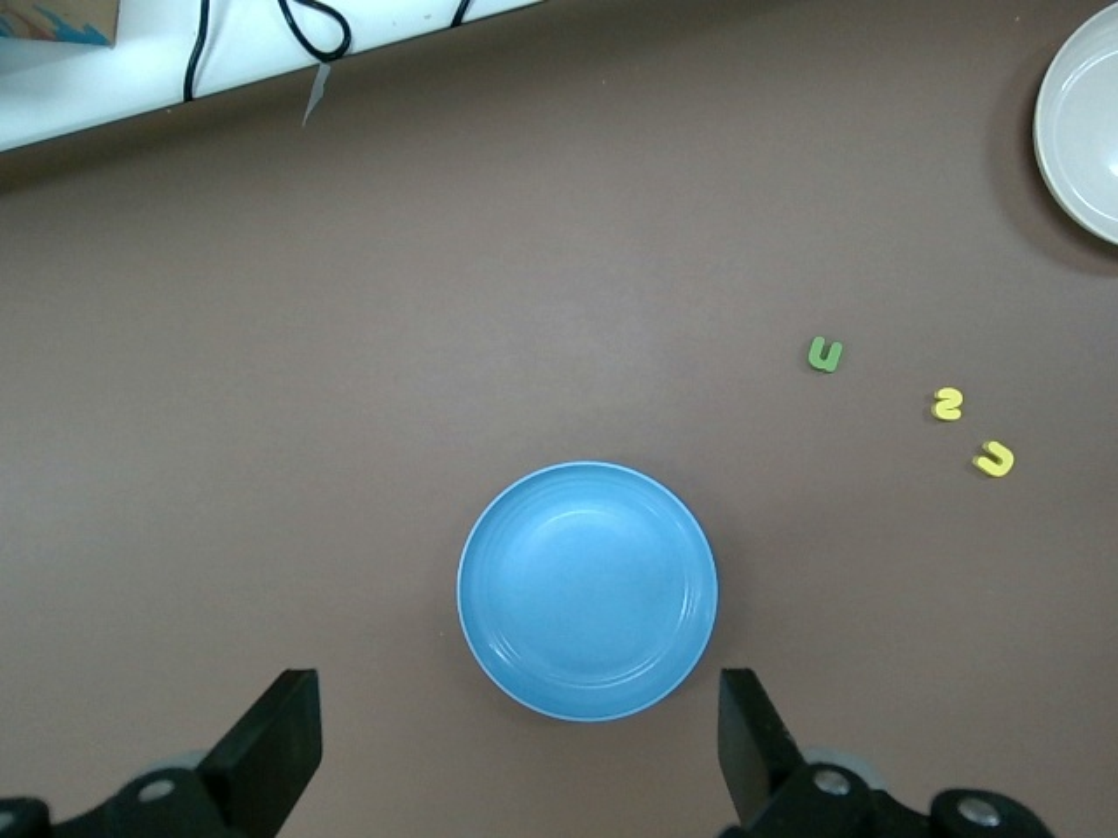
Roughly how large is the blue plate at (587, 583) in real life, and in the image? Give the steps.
True span ~ 19.8 cm
Edges: (458, 591), (717, 591)
Span in the image = 717 - 458 = 259 px
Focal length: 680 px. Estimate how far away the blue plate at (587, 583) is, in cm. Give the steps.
Distance from the camera = focal length * true span / span in the image = 680 * 19.8 / 259 = 52.0 cm
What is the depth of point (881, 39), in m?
0.54
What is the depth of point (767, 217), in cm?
53.6
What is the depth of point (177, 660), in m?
0.55
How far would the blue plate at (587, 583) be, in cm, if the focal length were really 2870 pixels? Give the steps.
Distance from the camera = focal length * true span / span in the image = 2870 * 19.8 / 259 = 219.4 cm
